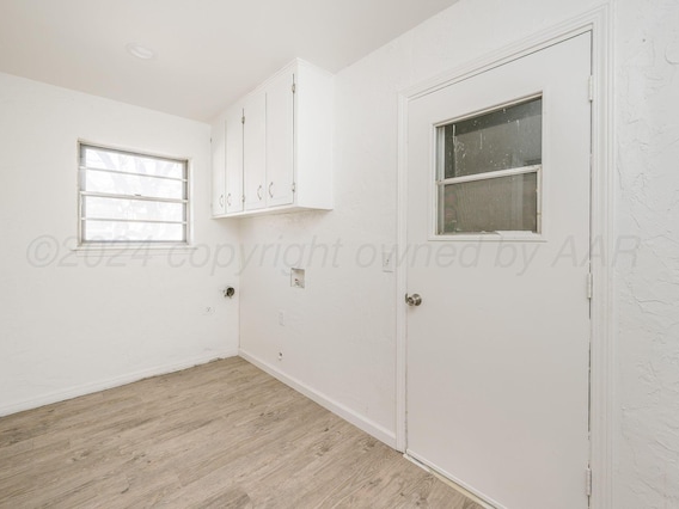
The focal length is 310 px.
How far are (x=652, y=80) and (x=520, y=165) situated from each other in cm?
47

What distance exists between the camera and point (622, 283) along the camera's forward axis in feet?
3.92

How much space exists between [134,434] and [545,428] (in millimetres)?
2398

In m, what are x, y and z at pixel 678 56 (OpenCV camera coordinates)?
(1.14, -0.67, 1.09)

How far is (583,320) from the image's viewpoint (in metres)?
1.27

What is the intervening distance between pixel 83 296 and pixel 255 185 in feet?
5.72

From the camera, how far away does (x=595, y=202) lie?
124 cm

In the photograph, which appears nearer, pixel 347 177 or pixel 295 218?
pixel 347 177

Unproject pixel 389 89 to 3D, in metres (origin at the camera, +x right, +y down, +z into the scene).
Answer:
(0.31, -1.03, 1.97)

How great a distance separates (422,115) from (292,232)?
1.43 m

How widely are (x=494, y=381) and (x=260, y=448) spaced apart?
143cm

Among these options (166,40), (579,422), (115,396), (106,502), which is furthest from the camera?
(115,396)

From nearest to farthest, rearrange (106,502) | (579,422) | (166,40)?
(579,422)
(106,502)
(166,40)

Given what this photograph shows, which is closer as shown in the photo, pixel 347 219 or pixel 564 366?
pixel 564 366

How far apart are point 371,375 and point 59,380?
253 cm

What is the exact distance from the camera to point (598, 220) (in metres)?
1.24

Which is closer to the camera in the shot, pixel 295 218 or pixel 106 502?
pixel 106 502

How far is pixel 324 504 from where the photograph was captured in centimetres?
153

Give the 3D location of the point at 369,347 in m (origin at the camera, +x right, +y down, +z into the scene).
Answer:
(0.20, 0.62, 2.11)

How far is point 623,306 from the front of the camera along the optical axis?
47.0 inches

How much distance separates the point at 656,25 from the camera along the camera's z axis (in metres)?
1.12

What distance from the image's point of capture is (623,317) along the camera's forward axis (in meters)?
1.19

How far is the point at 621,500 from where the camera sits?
1193mm
